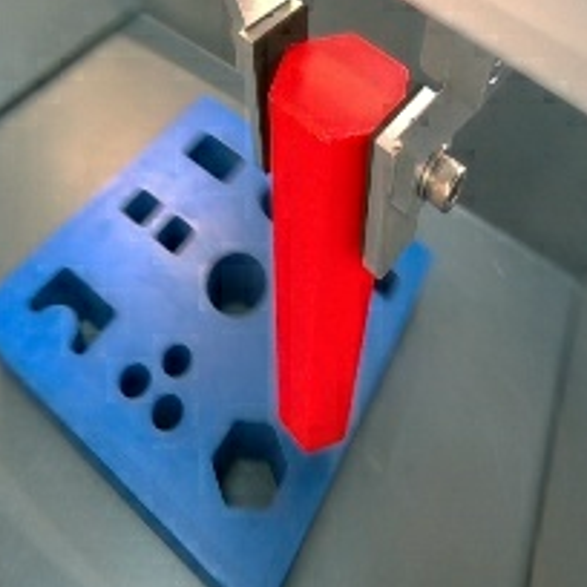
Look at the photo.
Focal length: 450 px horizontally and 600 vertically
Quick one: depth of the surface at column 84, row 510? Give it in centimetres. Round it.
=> Approximately 29 cm.
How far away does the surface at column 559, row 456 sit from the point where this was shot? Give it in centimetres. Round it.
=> Approximately 32 cm.
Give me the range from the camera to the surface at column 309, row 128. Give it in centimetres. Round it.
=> Approximately 12 cm.
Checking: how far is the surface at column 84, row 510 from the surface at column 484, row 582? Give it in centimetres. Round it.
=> Approximately 26 cm.
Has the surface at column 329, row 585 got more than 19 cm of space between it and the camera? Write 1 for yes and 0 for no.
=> 1
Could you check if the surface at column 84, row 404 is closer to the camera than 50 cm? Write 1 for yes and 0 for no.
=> 1
